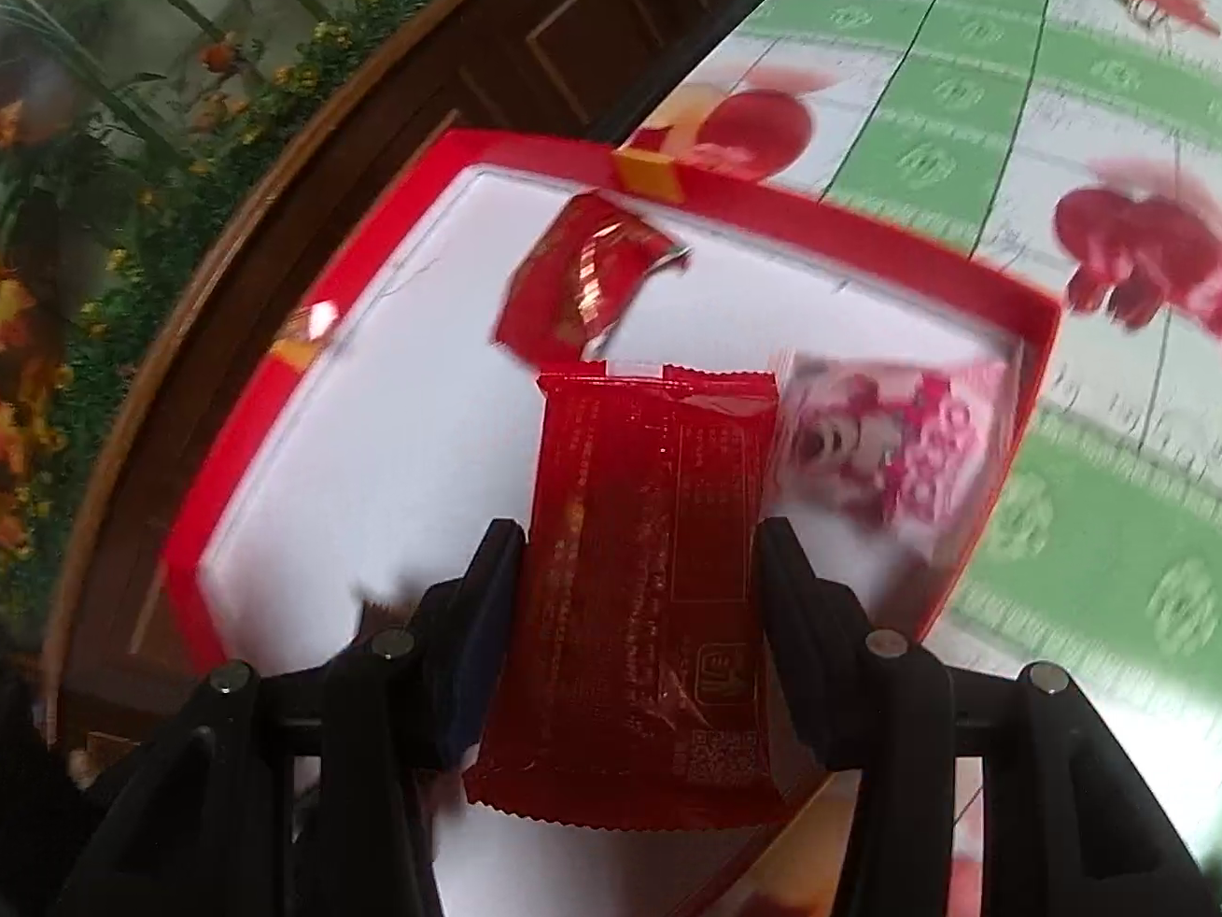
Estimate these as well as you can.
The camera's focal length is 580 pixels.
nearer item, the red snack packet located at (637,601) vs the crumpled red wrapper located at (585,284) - the red snack packet
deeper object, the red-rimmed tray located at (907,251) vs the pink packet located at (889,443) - the red-rimmed tray
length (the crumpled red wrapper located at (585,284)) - 6.1 cm
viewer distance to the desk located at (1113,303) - 12.4 cm
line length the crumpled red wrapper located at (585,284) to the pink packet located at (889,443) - 10.2 cm
